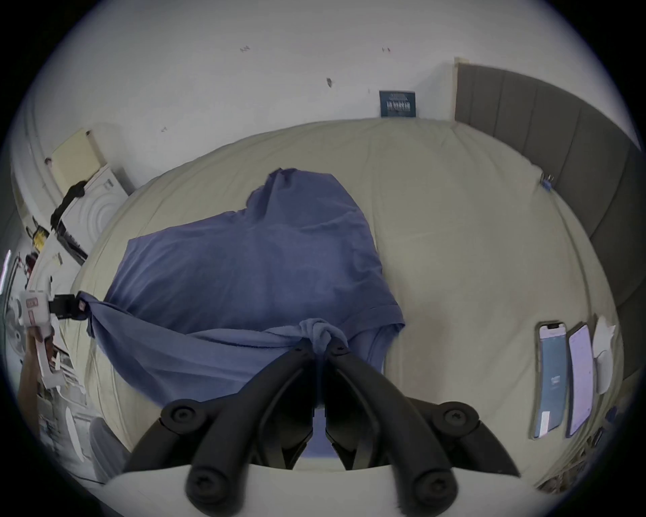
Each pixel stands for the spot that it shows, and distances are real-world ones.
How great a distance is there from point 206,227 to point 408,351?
34.1 cm

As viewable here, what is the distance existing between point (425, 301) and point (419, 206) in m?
0.154

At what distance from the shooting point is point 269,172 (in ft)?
1.372

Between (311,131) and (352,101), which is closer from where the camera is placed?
(311,131)

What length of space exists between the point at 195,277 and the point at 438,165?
48.6 centimetres

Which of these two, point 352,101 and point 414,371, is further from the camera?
point 352,101

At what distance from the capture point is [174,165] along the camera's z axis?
0.917 metres

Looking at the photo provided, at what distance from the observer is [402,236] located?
0.776 ft

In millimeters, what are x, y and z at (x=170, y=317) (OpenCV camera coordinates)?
(-203, 78, 192)

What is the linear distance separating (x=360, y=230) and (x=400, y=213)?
0.260 ft

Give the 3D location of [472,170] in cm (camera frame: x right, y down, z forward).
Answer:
(31.9, -18.8, 29.7)

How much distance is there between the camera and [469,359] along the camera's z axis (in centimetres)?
13.5

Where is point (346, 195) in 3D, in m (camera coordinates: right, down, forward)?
(0.036, -0.095, 0.277)

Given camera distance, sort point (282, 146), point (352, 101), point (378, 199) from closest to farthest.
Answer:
point (378, 199)
point (282, 146)
point (352, 101)

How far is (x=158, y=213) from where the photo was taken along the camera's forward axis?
454 millimetres

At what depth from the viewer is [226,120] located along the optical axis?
0.747m

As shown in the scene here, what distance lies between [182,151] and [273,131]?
66.6cm

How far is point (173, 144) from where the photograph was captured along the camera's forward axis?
0.801 m

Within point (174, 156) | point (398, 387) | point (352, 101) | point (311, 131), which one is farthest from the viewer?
point (174, 156)

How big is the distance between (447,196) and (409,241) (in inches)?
5.13

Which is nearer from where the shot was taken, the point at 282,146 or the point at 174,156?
the point at 282,146

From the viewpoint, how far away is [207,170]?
1.849ft

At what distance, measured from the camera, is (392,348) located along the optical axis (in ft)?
0.528
